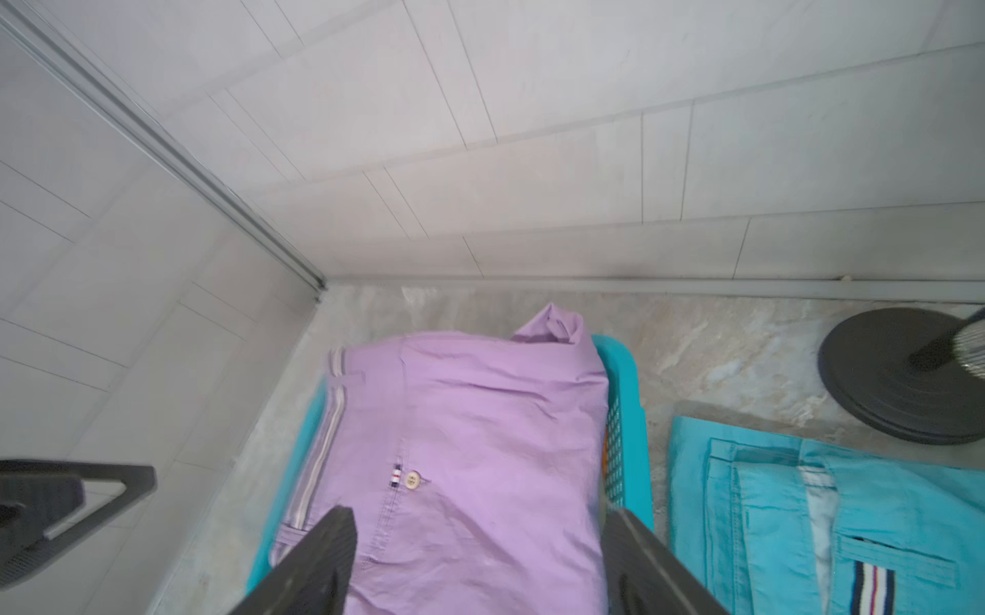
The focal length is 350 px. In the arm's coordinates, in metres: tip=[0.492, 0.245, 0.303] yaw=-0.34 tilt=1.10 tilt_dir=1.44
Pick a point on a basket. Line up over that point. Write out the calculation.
Basket: at (627, 453)
Spot straight below the gripper: (590, 548)
Gap right in the picture ≈ 0.038 m
Gap up in the picture ≈ 0.054 m
Picture right, in the arm's axes = (cos(yaw), sin(yaw)) = (cos(-0.34), sin(-0.34)) = (0.943, -0.333)
Picture up, in the arm's axes = (-sin(yaw), cos(yaw)) = (0.333, 0.943)
Move = gap right · picture right + gap up · picture up = 0.038 · (0.943, -0.333) + 0.054 · (0.333, 0.943) = (0.054, 0.038) m
New position = tip + move = (0.492, 0.245) + (0.054, 0.038) = (0.546, 0.283) m
Length of the move = √(0.054² + 0.038²) = 0.066 m
Lined up to begin with (within 0.02 m)? 0.066 ≥ 0.02, so no
